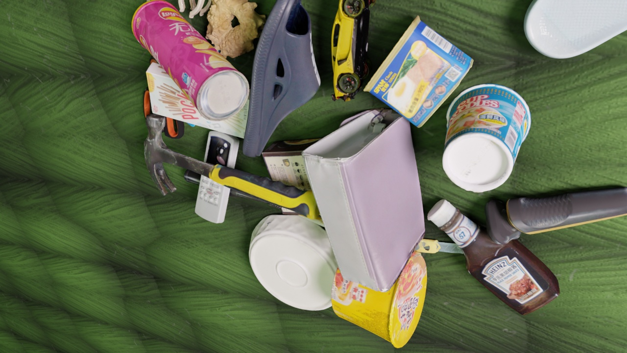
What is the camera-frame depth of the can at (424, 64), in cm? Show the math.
Edge pixels: (445, 38), (393, 109)
True span across the line of sight ≈ 10.4 cm
Span in pixels = √((445 − 393)² + (109 − 38)²) = 88 px
Focal length ≈ 450 px
Depth = focal length × true span ÷ span in pixels = 450 × 10.4 ÷ 88 = 53.2 cm
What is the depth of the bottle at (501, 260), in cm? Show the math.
Edge pixels: (434, 204), (547, 303)
True span across the line of sight ≈ 20.9 cm
Span in pixels = √((547 − 434)² + (303 − 204)²) = 150 px
Depth = focal length × true span ÷ span in pixels = 450 × 20.9 ÷ 150 = 62.7 cm
